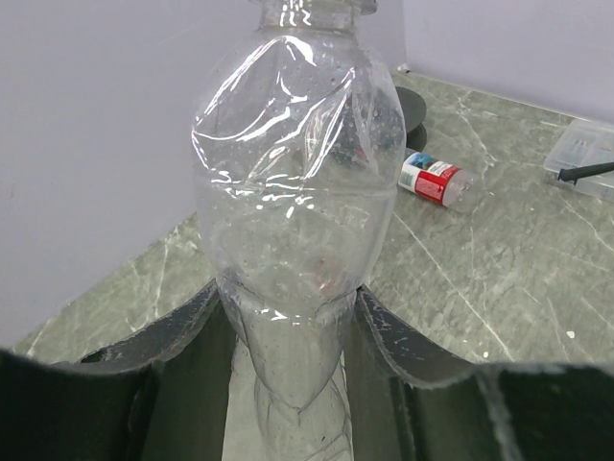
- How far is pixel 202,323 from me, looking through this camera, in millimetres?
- 95 mm
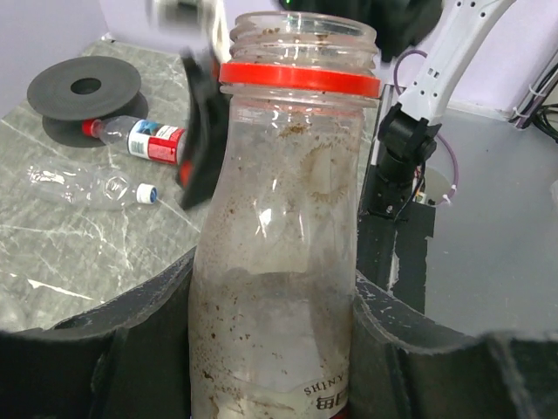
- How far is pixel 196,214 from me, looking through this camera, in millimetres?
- 619 mm
